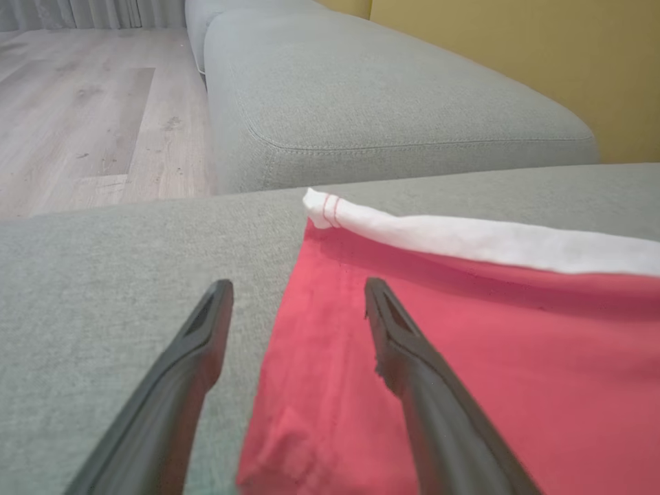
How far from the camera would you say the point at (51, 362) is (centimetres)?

roughly 11.0 centimeters

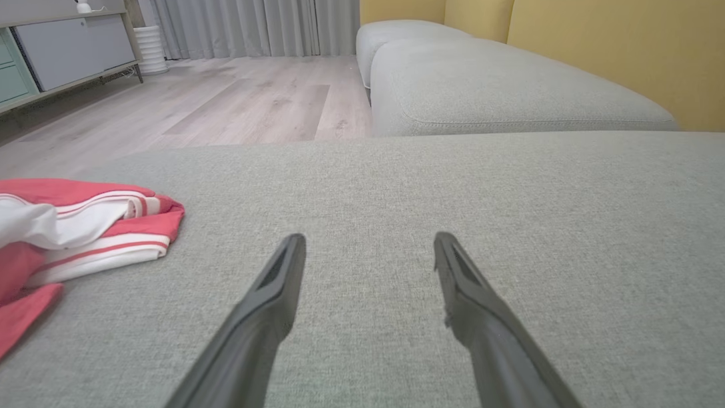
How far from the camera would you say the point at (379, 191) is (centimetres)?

roughly 27.3 centimeters

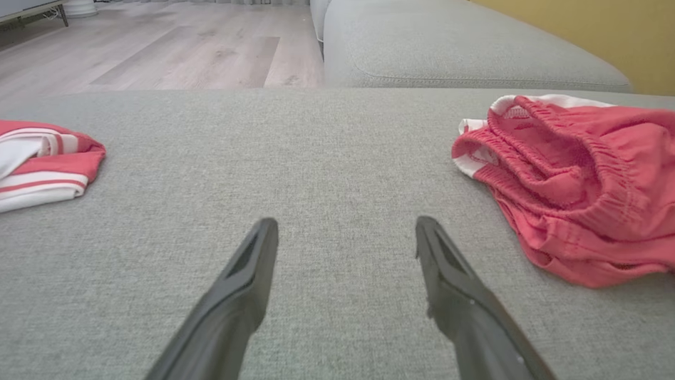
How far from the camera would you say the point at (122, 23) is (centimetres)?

roughly 245.3 centimeters

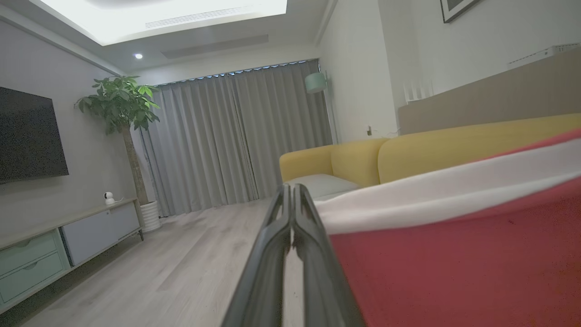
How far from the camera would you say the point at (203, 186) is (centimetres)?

roughly 353.9 centimeters

